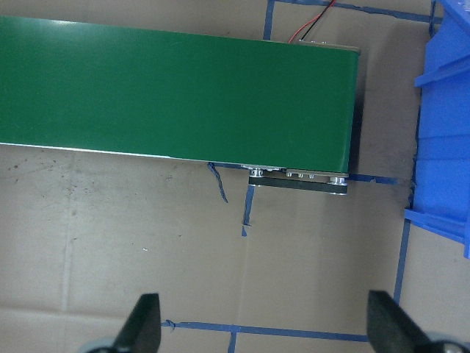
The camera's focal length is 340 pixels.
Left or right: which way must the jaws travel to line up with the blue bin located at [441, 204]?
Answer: Right
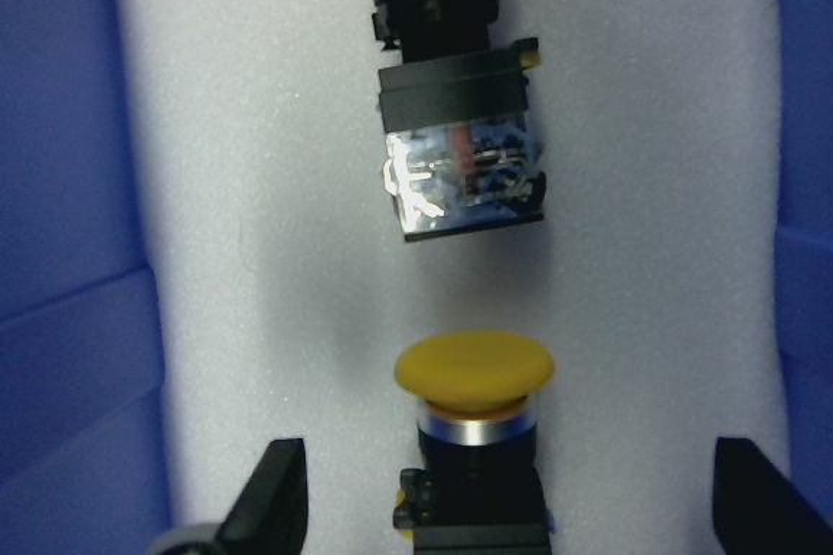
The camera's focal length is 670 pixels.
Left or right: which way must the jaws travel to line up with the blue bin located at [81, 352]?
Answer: Left
